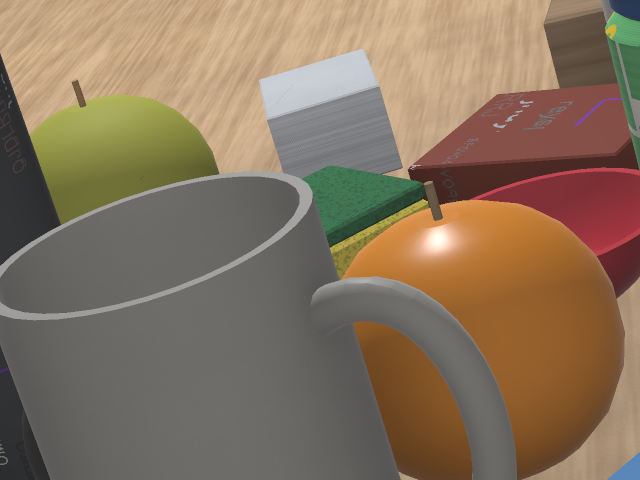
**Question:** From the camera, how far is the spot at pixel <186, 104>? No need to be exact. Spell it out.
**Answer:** Nine hundred ninety millimetres.

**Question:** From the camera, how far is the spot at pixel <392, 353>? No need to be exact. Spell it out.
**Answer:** Four hundred ninety-five millimetres.

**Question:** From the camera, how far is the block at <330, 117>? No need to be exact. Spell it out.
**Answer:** Seven hundred ninety millimetres.

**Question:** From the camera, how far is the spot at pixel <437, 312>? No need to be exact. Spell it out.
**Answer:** Four hundred twenty-two millimetres.

